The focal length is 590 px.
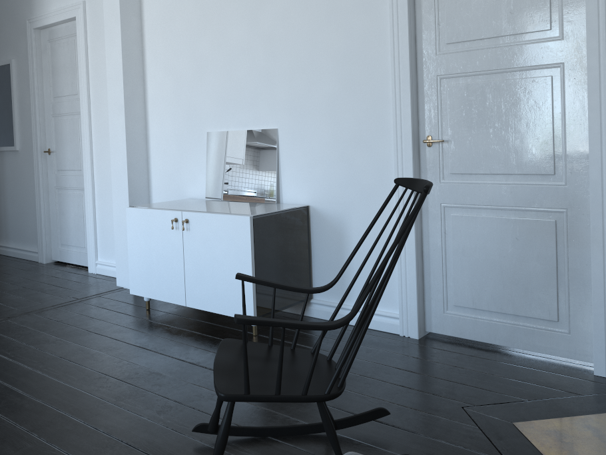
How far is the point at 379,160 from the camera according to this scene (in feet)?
11.3

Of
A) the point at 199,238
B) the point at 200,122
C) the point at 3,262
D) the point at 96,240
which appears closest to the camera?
the point at 199,238

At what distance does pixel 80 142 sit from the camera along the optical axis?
5541 millimetres

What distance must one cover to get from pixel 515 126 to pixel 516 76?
26 cm

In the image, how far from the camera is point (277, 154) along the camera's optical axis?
3919 mm

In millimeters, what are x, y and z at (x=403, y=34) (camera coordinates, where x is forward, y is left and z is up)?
(3188, -564, 1078)

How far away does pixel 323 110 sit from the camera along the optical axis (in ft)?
12.0

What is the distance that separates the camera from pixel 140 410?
2.72 meters

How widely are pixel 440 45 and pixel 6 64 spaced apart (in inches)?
194

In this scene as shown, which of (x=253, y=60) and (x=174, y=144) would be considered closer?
(x=253, y=60)

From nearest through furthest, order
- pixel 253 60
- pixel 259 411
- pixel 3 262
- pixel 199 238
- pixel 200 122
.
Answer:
pixel 259 411 → pixel 199 238 → pixel 253 60 → pixel 200 122 → pixel 3 262

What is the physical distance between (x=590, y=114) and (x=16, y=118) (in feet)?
18.3

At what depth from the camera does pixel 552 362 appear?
3.02m

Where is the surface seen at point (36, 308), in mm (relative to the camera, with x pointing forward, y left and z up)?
(4413, 1939, -577)

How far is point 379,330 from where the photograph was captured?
3.59m

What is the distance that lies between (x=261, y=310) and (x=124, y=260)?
4612 millimetres

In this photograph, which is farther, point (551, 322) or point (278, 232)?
point (278, 232)

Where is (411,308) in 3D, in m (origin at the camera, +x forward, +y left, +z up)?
(3.43, -0.62, -0.46)

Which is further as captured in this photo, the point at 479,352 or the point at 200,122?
the point at 200,122

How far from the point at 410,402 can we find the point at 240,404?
29.4 inches

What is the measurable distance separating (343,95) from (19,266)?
409cm

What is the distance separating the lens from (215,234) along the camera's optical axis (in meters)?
3.60

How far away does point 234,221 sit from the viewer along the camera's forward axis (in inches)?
137
